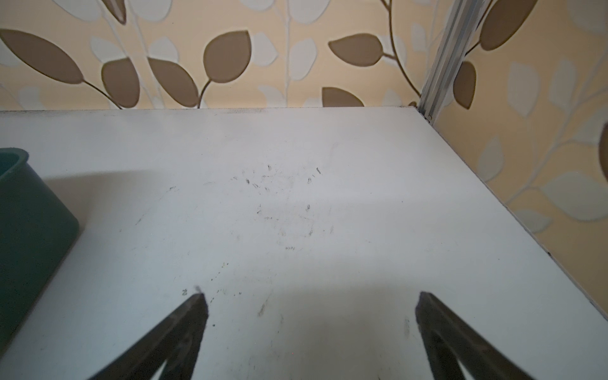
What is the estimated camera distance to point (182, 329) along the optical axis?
7.8 cm

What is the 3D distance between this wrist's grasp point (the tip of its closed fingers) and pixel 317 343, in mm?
90

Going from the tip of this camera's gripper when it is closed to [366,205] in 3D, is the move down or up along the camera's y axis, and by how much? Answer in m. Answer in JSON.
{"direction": "up", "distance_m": 0.028}

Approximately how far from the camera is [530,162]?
0.969ft

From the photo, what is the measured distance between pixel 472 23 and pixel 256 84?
16.14 inches

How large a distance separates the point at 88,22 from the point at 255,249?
0.48 meters

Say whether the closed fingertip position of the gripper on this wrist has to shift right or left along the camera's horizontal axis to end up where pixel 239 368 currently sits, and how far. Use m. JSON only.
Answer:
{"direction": "left", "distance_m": 0.050}

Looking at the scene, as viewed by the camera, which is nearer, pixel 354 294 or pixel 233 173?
pixel 354 294

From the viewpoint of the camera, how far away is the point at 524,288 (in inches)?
7.49

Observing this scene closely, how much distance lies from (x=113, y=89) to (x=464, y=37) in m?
0.69

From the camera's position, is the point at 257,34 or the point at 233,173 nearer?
the point at 233,173

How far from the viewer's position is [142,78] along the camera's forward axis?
1.393ft

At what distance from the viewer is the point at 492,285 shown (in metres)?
0.19

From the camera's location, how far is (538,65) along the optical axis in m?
0.28

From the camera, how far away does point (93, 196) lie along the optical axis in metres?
0.26

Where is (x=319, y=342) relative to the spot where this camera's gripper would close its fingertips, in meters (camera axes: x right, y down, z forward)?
(0.007, 0.060, 0.066)

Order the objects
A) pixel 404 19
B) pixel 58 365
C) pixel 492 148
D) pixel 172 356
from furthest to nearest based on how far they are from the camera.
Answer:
1. pixel 404 19
2. pixel 492 148
3. pixel 58 365
4. pixel 172 356

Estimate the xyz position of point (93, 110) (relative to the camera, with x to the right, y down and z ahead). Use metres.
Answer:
(-0.430, -0.136, 0.419)

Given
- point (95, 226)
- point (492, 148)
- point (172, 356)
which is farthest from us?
point (492, 148)

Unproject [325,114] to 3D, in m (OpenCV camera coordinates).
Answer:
(0.029, -0.132, 0.426)

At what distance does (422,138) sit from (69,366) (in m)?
0.46

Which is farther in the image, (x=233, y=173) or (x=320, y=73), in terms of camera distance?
(x=320, y=73)

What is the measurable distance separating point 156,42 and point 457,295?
0.57 meters

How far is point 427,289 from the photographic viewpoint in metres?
0.19

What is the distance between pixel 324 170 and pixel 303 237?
0.356 ft

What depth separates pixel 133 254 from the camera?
208 millimetres

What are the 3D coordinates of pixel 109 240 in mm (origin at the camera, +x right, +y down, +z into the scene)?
(-208, 54, 219)
